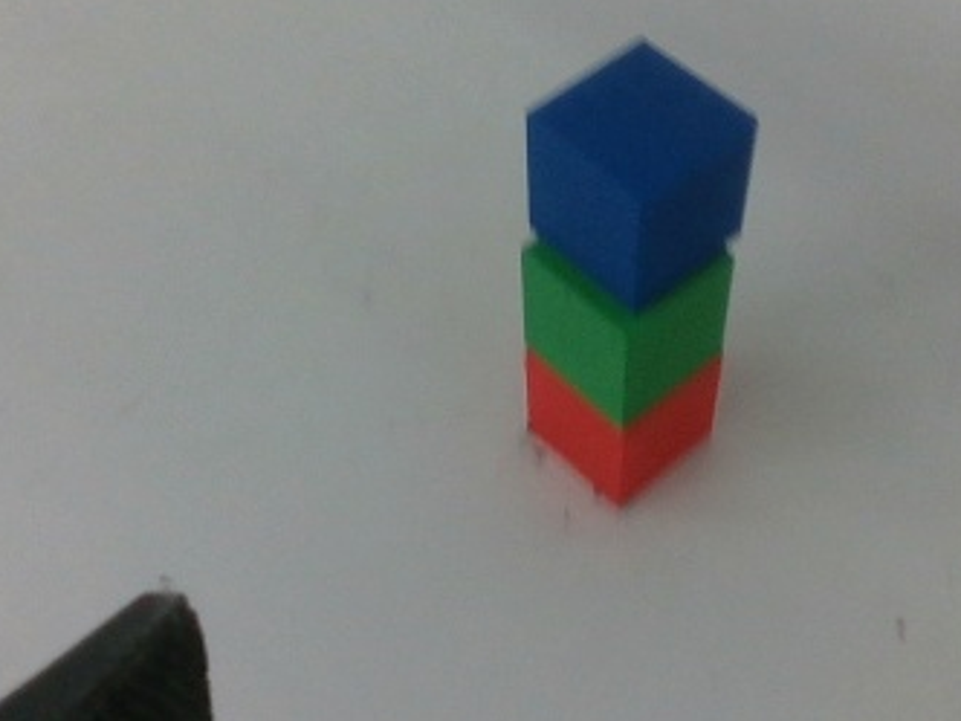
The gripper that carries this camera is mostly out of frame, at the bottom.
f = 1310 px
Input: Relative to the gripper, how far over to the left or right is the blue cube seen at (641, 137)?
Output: 22 mm right.
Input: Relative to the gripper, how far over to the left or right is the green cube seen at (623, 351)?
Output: 19 mm right.
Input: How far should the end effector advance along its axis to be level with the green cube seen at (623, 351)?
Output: Approximately 275 mm.
